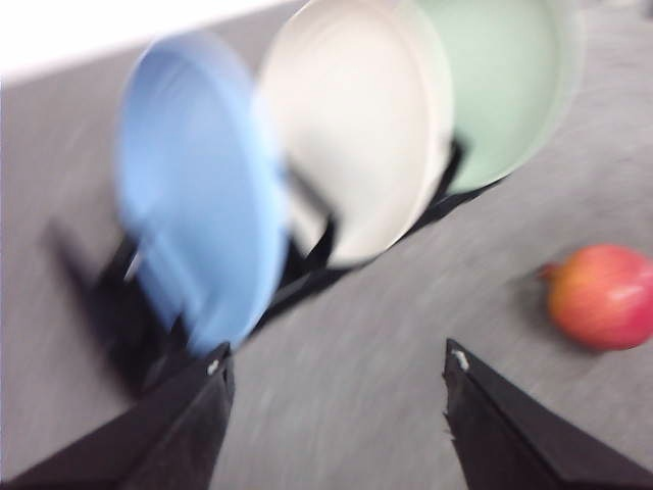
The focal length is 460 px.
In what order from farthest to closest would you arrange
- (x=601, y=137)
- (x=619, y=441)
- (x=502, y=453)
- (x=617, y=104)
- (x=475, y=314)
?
(x=617, y=104), (x=601, y=137), (x=475, y=314), (x=619, y=441), (x=502, y=453)

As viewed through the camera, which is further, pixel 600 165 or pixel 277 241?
pixel 600 165

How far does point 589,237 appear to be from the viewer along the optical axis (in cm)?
46.0

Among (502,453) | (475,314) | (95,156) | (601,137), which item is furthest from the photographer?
(601,137)

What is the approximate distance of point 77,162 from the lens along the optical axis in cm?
50.0

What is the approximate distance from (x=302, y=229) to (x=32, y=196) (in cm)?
28.2

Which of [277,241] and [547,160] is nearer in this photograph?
[277,241]

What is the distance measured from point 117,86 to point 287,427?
1.600 ft

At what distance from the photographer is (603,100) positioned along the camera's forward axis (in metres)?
0.619

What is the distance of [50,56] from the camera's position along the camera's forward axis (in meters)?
0.593

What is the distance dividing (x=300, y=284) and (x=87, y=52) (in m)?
0.479

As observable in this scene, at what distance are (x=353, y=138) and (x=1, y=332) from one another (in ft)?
1.055

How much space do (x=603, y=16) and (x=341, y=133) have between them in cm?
65.8

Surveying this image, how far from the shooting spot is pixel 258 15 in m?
0.724

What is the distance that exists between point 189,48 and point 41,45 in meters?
0.431

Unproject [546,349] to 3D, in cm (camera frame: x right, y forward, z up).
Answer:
(16.7, 37.7, -8.5)

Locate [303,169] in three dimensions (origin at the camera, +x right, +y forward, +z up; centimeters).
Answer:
(-3.3, 42.5, 6.8)

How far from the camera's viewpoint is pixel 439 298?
0.405 meters

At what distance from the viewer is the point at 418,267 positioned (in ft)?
1.398

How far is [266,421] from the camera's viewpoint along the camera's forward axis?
0.332 meters

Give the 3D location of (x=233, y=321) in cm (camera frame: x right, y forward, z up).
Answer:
(-7.3, 31.6, -5.2)

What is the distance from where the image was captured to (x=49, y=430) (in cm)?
32.1

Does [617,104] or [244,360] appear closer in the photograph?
[244,360]
